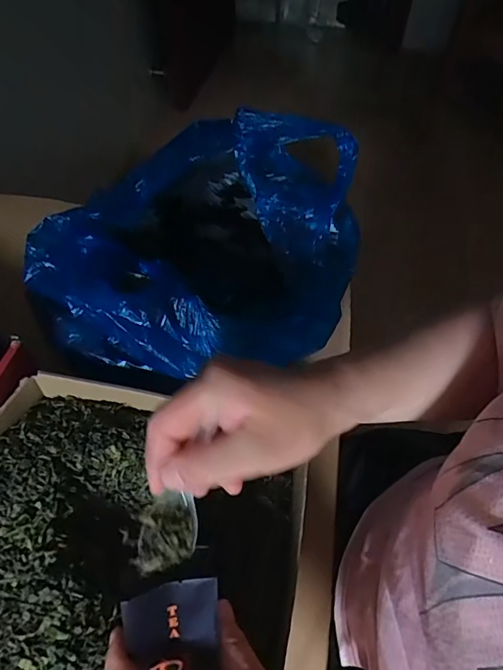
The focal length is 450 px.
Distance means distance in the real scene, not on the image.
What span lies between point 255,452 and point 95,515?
20.7cm

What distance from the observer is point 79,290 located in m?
0.431

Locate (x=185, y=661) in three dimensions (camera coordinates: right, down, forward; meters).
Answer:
(-0.041, 0.205, 0.281)

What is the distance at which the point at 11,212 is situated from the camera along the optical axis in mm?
687

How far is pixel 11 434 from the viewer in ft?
1.340

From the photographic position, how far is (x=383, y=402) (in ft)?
1.017

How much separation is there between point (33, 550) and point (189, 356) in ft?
0.627

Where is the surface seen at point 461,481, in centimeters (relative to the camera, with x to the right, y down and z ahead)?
(12.1, 8.5, 25.9)

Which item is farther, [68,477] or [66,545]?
[68,477]

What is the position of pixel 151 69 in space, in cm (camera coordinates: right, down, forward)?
(-43.5, -115.6, 195.2)

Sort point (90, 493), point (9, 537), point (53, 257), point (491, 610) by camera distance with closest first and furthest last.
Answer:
point (491, 610) < point (9, 537) < point (90, 493) < point (53, 257)

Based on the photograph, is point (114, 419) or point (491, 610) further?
point (114, 419)

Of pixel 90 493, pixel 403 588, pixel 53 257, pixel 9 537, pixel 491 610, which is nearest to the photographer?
pixel 491 610

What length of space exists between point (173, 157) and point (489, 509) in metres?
0.544

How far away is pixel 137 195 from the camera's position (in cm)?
52.8

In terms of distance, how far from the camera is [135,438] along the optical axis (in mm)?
413

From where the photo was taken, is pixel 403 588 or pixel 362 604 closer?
pixel 403 588

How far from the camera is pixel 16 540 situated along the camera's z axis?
0.345 metres

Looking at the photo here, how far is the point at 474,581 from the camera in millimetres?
227

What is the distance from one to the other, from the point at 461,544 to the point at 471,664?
54 mm

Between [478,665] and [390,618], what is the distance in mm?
105

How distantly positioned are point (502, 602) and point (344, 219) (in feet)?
1.486

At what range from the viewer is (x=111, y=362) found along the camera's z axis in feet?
1.515
